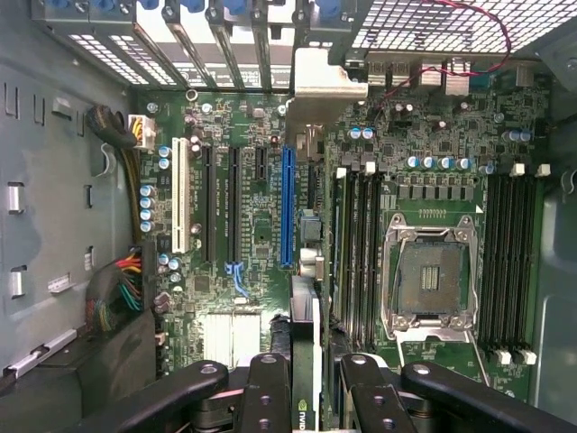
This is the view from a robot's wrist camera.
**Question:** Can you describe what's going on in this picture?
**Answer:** A robot gripper with black fingers is reaching into an open computer case, holding a card edge-on. Below it is a green motherboard with expansion slots on the left and a processor socket between banks of black memory slots on the right. Bundled cables run along the left side, and perforated metal is visible at the top.

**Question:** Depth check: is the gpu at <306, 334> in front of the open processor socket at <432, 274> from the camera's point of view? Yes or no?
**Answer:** yes

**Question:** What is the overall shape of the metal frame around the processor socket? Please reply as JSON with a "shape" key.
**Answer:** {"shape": "rectangular"}

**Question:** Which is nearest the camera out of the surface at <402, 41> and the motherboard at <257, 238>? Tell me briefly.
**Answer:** The surface at <402, 41> is in front.

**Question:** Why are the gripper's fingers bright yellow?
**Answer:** They aren't yellow; they're black.

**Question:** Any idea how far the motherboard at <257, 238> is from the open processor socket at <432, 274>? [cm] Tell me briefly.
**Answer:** It comes to 14.3 cm.

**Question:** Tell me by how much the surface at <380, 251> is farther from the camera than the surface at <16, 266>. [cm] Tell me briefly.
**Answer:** Roughly 12.3 cm farther from the camera.

